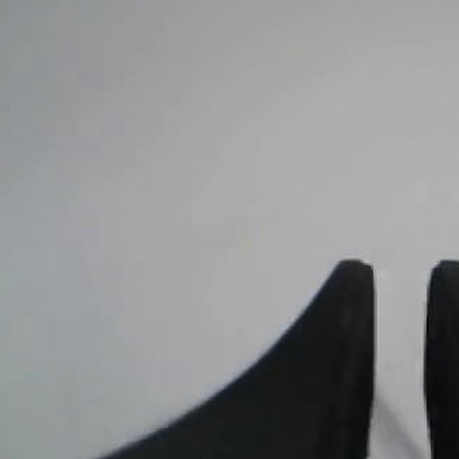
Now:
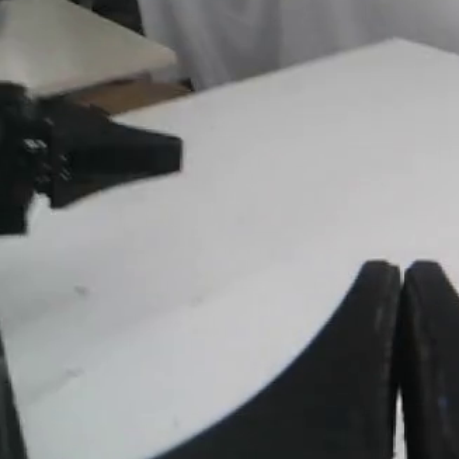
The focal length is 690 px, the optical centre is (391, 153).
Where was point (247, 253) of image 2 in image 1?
out of view
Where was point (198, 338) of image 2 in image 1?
out of view
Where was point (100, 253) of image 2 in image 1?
out of view
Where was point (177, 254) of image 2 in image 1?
out of view
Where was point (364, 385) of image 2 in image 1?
on the gripper
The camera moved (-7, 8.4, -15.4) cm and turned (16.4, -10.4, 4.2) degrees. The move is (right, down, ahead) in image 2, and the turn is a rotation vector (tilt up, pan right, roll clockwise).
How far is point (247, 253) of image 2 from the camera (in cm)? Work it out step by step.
Same point in image 1: out of view, so can't triangulate
Depth by eye ≈ 61.0 cm
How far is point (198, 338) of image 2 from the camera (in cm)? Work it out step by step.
Same point in image 1: out of view, so can't triangulate
Depth by eye ≈ 50.8 cm
